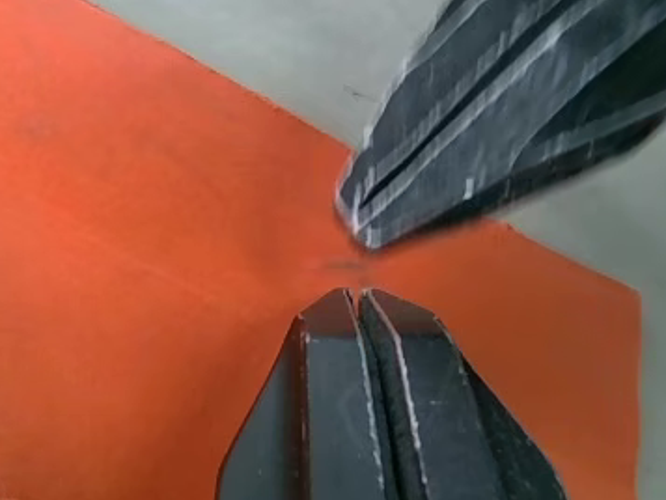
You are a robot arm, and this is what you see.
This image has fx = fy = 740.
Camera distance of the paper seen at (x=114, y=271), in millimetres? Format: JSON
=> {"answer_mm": 96}
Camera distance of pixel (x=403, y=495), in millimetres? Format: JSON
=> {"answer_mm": 60}
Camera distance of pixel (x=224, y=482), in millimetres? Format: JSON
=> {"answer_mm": 62}
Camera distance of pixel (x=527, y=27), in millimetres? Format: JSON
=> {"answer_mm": 89}
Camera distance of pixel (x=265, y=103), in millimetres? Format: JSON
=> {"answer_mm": 124}
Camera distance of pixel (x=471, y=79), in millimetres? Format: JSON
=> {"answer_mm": 90}
